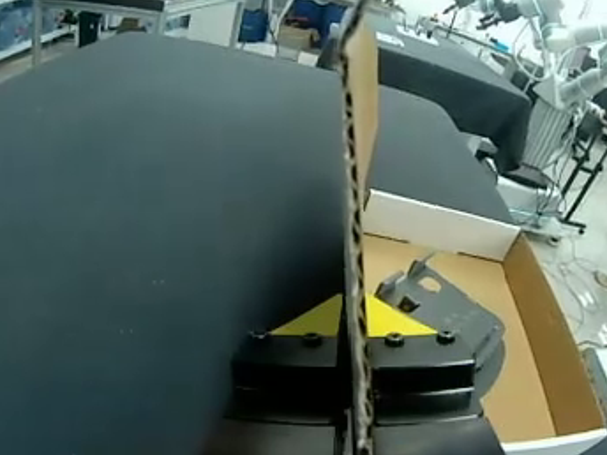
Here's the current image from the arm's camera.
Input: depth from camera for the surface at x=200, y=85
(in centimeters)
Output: 48.9 centimeters.
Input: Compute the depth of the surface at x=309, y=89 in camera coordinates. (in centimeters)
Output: 56.6 centimeters.
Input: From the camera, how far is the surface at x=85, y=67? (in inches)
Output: 18.1 inches.
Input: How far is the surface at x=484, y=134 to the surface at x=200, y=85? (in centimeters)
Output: 101.0 centimeters.
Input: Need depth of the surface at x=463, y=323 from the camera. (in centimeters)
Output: 23.4 centimeters.
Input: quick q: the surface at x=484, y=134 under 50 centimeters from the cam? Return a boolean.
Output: False
